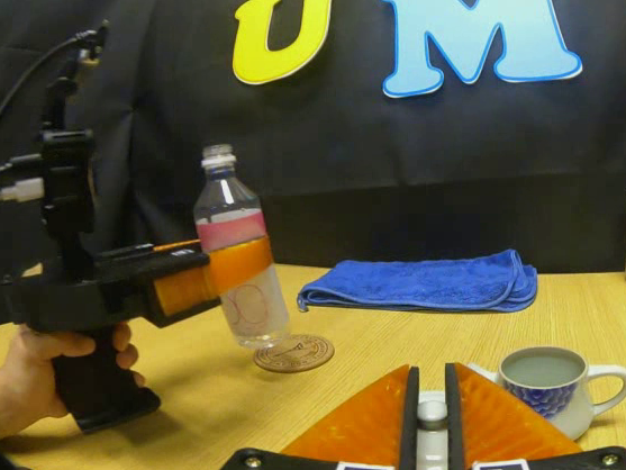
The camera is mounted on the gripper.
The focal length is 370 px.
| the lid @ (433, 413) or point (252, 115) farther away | point (252, 115) |
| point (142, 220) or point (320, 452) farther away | point (142, 220) |
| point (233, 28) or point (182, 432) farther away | point (233, 28) |
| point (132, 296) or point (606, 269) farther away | point (606, 269) |
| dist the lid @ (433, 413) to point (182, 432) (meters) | 0.26 |
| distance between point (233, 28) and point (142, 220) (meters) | 0.59 |
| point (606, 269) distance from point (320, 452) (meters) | 0.58 |
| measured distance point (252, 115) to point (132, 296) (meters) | 0.62 |
